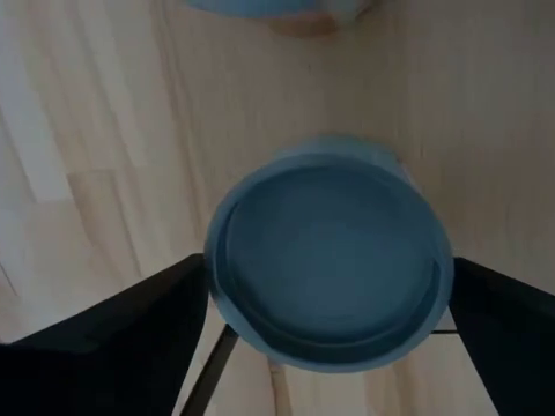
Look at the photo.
Query: If you measured straight from the point at (283, 238) to the can seen at (327, 251) with a ruler, what would you get? Reply in plain English.
Result: Measured in 3D, the distance from the point at (283, 238) to the can seen at (327, 251) is 13 millimetres.
Query: does the camera sit more than 70 millimetres from the can seen at (327, 251)
Result: yes
Query: How far away does the point at (87, 170) sit from the point where this was shot? Reply in plain English.
Result: The point at (87, 170) sits 179 millimetres from the camera.
Query: Has the point at (215, 299) got more than 80 millimetres of space between it and the camera?
Result: yes
